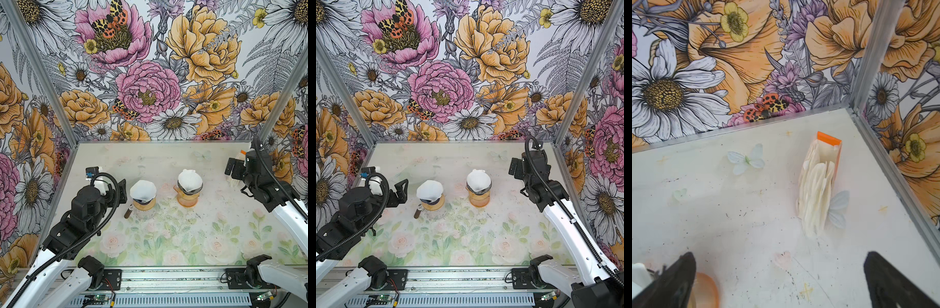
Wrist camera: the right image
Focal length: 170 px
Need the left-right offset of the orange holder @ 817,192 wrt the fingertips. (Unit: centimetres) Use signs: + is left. -6.9
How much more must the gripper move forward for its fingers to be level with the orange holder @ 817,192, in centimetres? 19.2
